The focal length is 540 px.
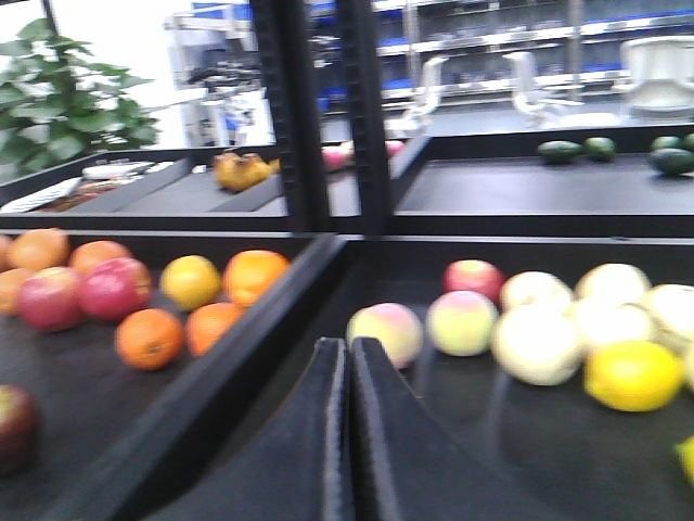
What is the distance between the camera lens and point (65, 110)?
260.0 cm

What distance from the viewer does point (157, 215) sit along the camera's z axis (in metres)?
1.106

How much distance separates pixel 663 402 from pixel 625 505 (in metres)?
0.131

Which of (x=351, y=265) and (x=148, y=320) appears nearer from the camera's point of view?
(x=148, y=320)

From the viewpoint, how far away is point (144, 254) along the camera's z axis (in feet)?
3.295

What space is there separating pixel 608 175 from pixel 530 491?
1.009 meters

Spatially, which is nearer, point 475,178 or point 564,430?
point 564,430

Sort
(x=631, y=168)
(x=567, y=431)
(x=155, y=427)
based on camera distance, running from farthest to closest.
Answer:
(x=631, y=168)
(x=567, y=431)
(x=155, y=427)

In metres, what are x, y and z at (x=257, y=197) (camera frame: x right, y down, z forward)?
(-0.218, -0.120, 1.345)

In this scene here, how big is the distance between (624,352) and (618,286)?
0.137 m

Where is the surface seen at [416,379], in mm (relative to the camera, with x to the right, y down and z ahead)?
(81, 151, 604)

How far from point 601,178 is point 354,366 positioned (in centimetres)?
128.8

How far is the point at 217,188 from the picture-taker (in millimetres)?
1562

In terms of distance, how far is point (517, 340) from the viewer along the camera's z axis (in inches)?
21.75

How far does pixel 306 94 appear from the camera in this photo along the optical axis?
865mm

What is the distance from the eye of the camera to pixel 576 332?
0.556m

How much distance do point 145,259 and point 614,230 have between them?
0.806 m

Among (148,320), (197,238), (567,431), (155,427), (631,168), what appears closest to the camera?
(155,427)

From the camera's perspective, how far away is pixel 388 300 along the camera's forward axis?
79.2 cm

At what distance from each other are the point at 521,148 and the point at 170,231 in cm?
99.1

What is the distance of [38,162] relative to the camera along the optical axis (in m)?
2.672

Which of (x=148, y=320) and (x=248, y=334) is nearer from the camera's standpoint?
(x=248, y=334)

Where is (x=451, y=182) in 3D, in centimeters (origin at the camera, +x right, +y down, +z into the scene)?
(26.7, -15.4, 133.7)
